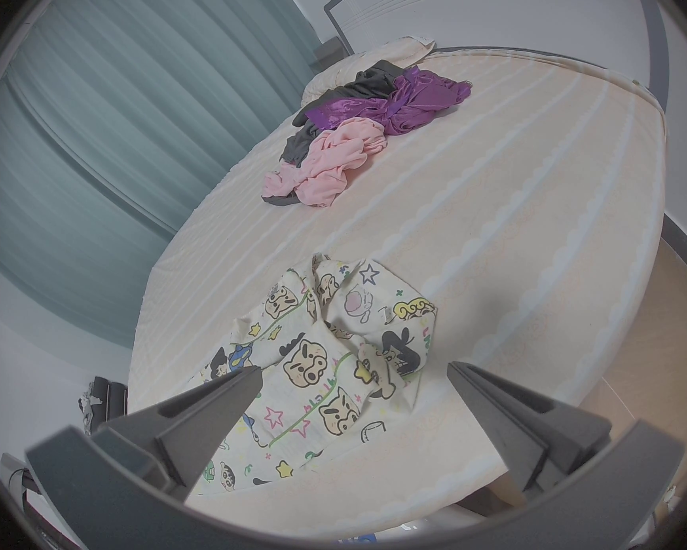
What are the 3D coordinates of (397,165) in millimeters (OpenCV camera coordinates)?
(88, -180, 306)

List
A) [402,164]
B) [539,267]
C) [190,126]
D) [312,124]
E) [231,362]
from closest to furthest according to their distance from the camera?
[539,267] → [231,362] → [402,164] → [312,124] → [190,126]

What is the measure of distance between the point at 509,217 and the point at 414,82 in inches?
13.99

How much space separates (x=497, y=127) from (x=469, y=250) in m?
0.248

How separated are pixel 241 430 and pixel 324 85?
1.175 meters

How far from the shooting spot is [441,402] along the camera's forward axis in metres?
0.147

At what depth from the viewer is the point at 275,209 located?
445 millimetres

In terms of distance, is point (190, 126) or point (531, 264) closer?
point (531, 264)

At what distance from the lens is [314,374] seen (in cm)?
19.5

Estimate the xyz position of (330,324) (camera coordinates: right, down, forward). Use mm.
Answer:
(-14, 54, 221)

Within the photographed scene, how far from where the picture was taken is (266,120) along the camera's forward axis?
3.704 ft

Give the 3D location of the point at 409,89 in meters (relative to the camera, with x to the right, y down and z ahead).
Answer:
(0.132, -0.376, 0.311)

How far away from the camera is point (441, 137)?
0.934ft

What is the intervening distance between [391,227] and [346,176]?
6.71 inches

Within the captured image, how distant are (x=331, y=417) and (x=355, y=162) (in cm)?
35.6

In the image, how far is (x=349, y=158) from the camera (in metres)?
0.303

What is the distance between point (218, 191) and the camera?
3.046 ft

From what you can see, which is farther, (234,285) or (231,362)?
(234,285)

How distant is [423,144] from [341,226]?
206 millimetres

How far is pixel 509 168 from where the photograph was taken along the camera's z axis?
199mm

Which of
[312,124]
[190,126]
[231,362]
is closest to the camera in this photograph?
[231,362]

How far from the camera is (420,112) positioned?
30.8cm
